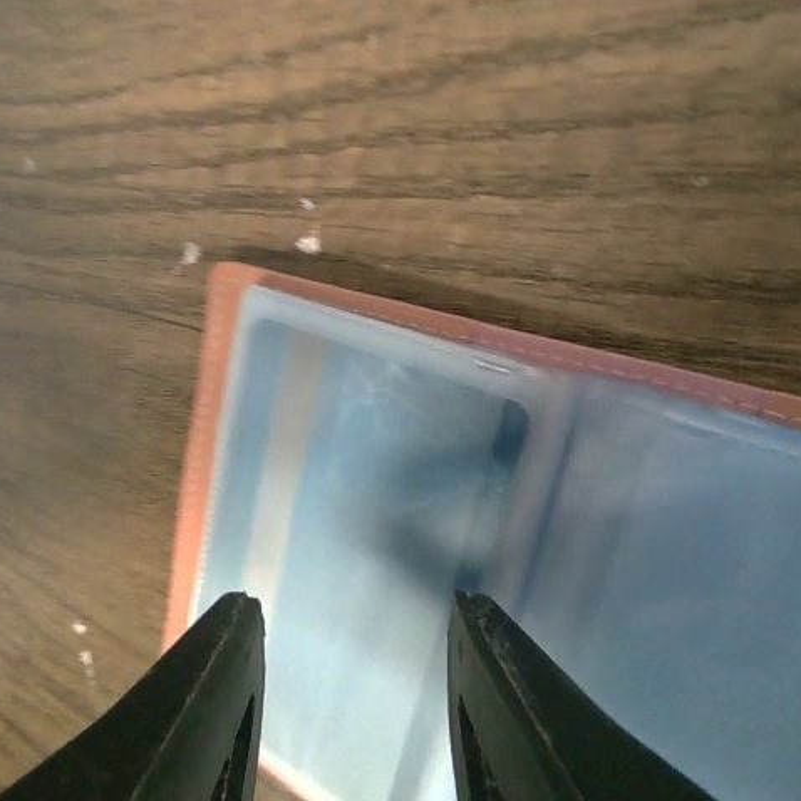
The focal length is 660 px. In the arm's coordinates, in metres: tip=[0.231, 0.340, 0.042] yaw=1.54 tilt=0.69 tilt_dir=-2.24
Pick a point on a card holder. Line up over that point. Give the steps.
Card holder: at (674, 525)
Where the gripper would land: (430, 589)
Gap right in the picture ≈ 0.038 m
Gap up in the picture ≈ 0.015 m
Picture right, in the arm's axes = (cos(yaw), sin(yaw)) = (cos(1.54), sin(1.54)) = (0.031, 1.000)
Picture up, in the arm's axes = (-sin(yaw), cos(yaw)) = (-1.000, 0.031)
Move = gap right × picture right + gap up × picture up = 0.038 × (0.031, 1.000) + 0.015 × (-1.000, 0.031) = (-0.014, 0.038) m
Target = tip + move = (0.231, 0.340) + (-0.014, 0.038) = (0.217, 0.378) m
Distance to move = √((-0.014)² + 0.038²) = 0.040 m
Already lined up (within 0.02 m)? 0.040 ≥ 0.02, so no
